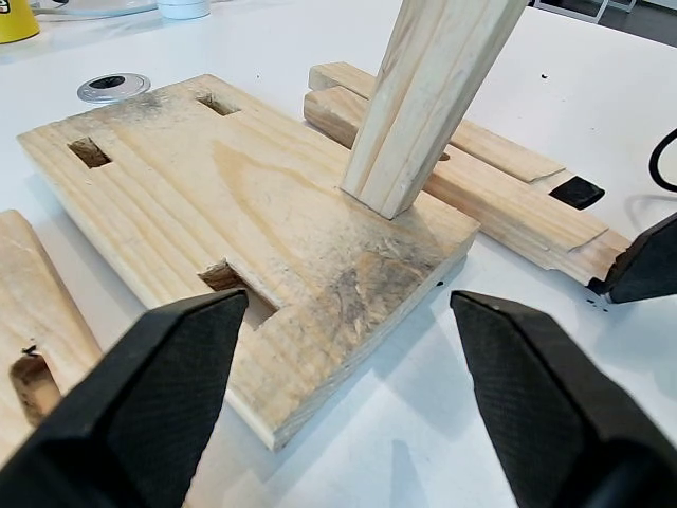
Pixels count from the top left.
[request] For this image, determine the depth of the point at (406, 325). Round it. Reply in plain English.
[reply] About 15 centimeters from the camera.
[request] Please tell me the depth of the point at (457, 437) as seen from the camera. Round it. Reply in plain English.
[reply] 12 centimeters or so.
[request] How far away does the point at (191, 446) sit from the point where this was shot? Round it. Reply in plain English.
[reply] 7 centimeters.
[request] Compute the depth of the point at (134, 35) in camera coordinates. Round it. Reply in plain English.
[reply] Roughly 39 centimeters.
